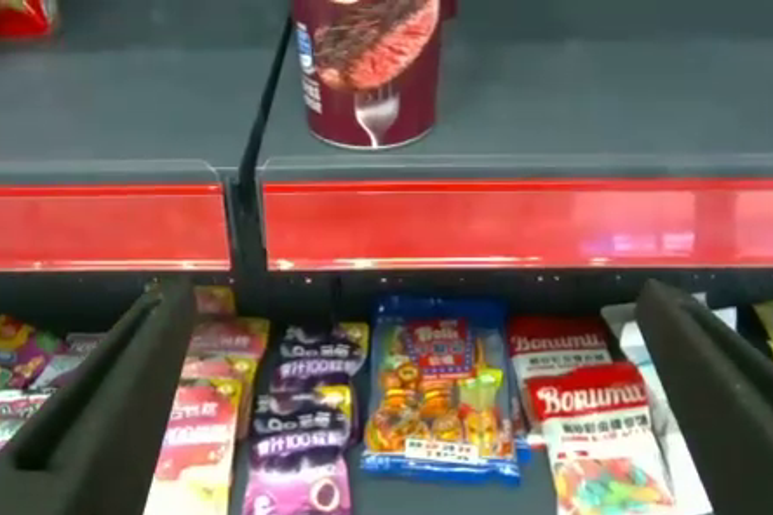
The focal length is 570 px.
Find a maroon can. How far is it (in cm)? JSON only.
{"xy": [368, 40], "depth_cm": 23.1}
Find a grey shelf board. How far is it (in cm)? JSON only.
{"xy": [618, 87], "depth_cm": 30.4}
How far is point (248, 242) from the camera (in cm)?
27.1
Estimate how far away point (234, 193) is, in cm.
26.2
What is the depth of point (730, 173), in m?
0.25
